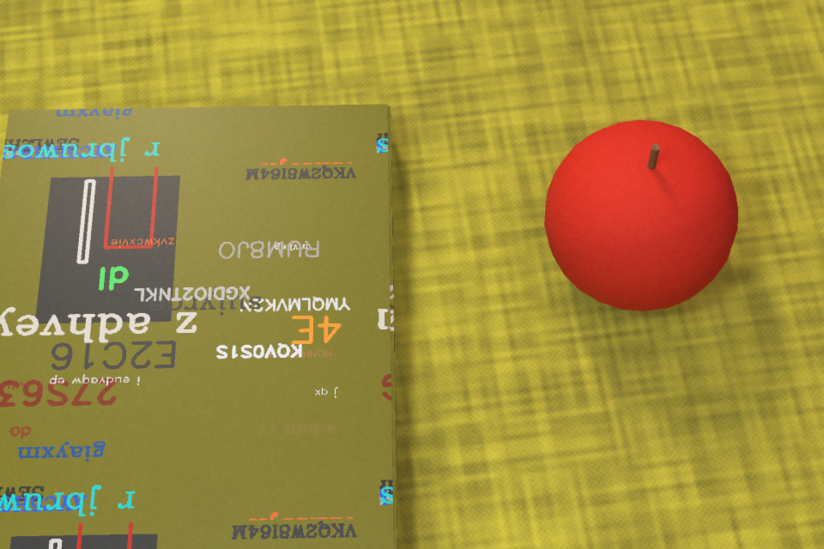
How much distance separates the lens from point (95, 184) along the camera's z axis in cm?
53.6

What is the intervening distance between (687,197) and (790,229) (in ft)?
0.238

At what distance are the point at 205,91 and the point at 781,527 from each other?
0.811 ft

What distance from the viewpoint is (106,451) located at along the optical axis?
48.8 cm

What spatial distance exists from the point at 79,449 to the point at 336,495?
78 mm

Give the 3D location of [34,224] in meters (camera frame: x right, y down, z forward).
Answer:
(-0.122, -0.016, 0.528)

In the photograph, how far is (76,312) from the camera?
20.15 inches

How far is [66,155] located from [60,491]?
12.0cm

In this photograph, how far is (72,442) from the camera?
1.607ft

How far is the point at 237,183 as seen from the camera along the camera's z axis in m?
0.536

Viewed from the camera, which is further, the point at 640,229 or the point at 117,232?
the point at 117,232

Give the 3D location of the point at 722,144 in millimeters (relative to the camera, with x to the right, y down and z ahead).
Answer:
(107, -45, 568)

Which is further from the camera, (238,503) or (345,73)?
(345,73)

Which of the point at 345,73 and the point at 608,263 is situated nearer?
the point at 608,263

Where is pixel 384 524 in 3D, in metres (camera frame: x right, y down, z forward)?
(-0.008, 0.073, 0.476)

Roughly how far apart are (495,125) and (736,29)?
0.320 feet

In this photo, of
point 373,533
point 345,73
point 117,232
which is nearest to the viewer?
point 373,533

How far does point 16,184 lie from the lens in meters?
0.536

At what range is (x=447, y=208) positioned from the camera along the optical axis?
21.85 inches

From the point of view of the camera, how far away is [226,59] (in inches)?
23.11

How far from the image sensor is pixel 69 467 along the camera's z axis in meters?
0.486

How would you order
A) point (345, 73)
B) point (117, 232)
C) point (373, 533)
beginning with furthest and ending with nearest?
point (345, 73) > point (117, 232) > point (373, 533)

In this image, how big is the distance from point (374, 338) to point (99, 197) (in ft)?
0.341
